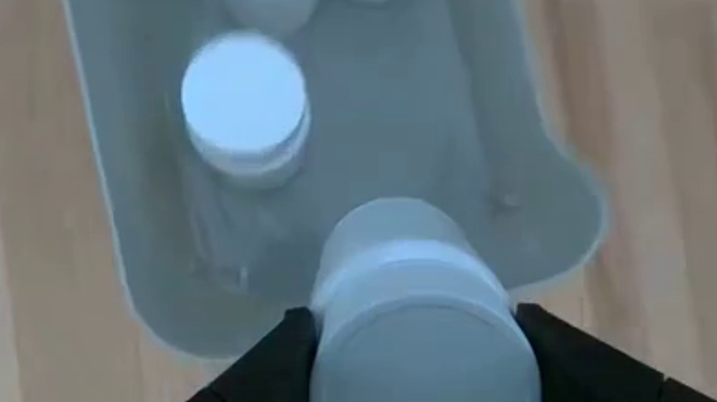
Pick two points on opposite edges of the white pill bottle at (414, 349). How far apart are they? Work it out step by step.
Physical size: about 3.1 cm
Edge pixels: (317, 349), (531, 349)
Size in the image = 531 - 317 = 214 px
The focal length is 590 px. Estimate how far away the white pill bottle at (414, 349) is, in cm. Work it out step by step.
Depth = focal length * physical size / size in the image = 590 * 3.1 / 214 = 8.5 cm
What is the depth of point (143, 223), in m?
0.237
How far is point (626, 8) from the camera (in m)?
0.262
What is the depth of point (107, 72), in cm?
23.9
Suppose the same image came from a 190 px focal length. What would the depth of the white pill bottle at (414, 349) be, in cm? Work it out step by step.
Depth = focal length * physical size / size in the image = 190 * 3.1 / 214 = 2.8 cm
